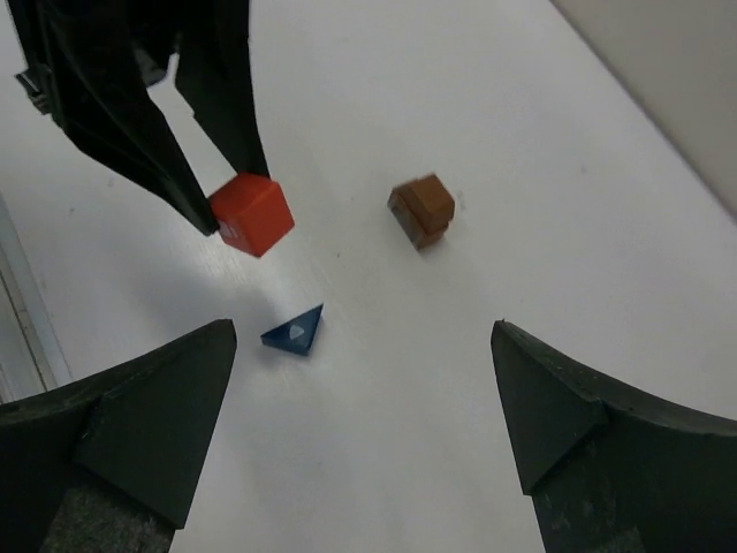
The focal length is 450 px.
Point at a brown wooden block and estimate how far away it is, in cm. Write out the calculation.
Position in the image: (426, 196)
Edge pixels: (415, 181), (446, 225)
Size in pixels = sqrt((446 - 415)^2 + (225 - 181)^2) = 54 px
True size: about 5.1 cm
Depth = focal length * true size / size in pixels = 450 * 5.1 / 54 = 42.5 cm
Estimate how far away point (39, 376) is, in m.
0.348
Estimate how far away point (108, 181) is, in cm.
41.0
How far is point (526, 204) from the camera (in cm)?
49.3
